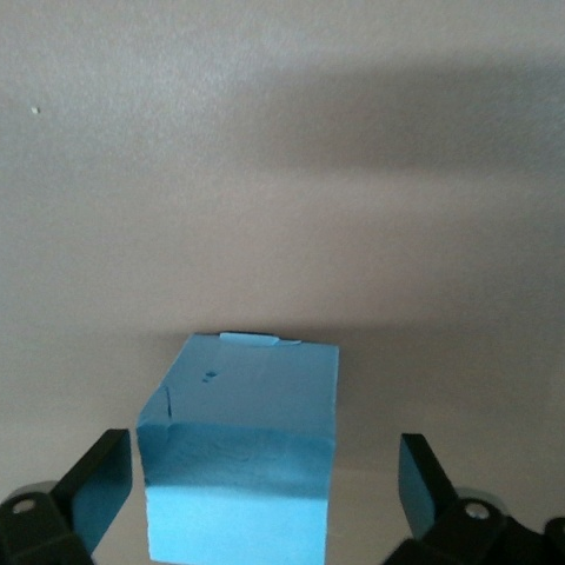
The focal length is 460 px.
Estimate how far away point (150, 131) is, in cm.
15.7
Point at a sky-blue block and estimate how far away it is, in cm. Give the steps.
Position in the image: (237, 424)
Opposite edges: (139, 446), (333, 453)
Size in the image = √((333 − 139)² + (453 − 446)²) = 194 px
Actual size ≈ 5.5 cm
Distance from the camera = focal length × actual size ÷ size in the image = 460 × 5.5 ÷ 194 = 13.0 cm
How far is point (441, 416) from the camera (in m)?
0.18
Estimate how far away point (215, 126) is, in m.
0.15
